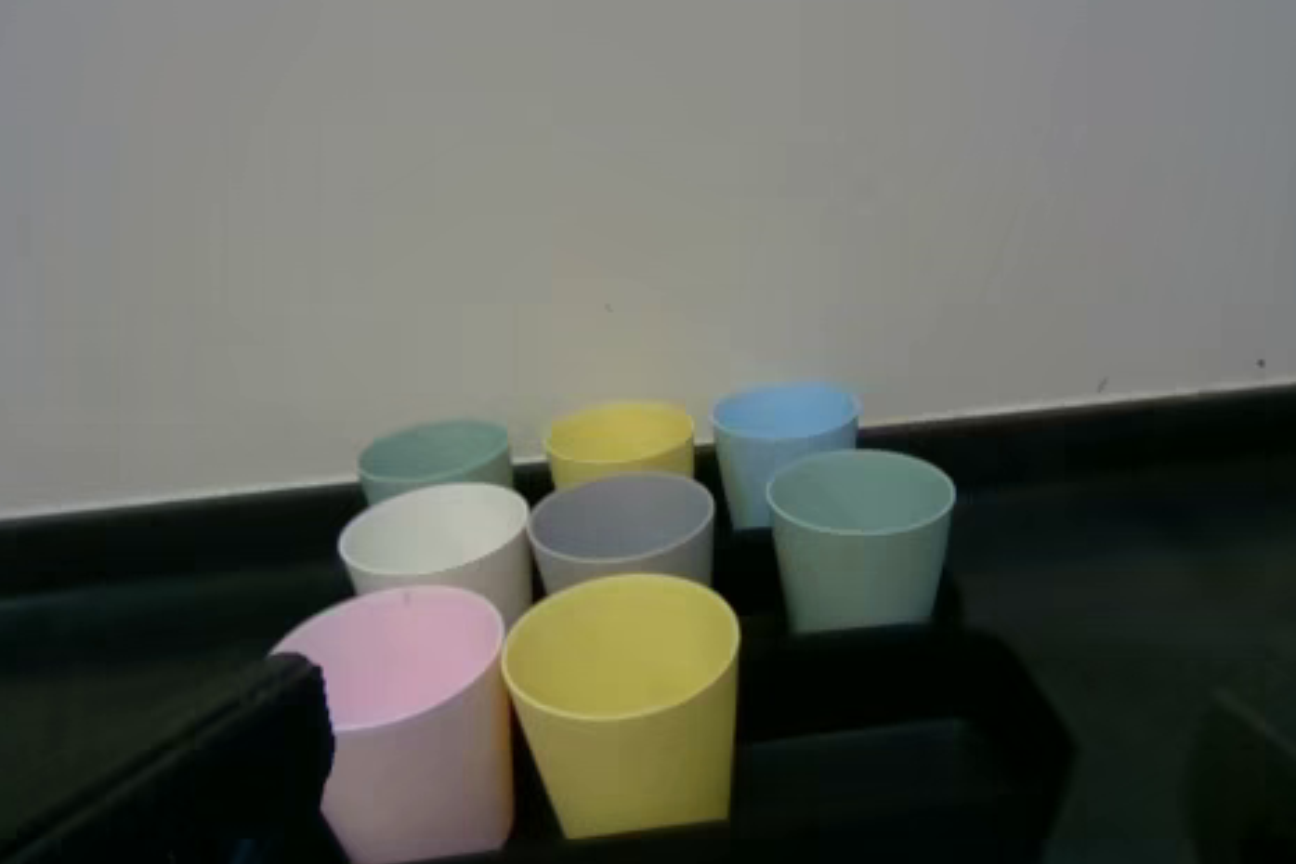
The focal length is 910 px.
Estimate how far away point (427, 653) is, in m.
0.324
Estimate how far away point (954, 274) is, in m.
0.502
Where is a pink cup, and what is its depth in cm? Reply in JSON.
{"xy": [411, 723], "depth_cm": 26.2}
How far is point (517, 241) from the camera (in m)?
0.475
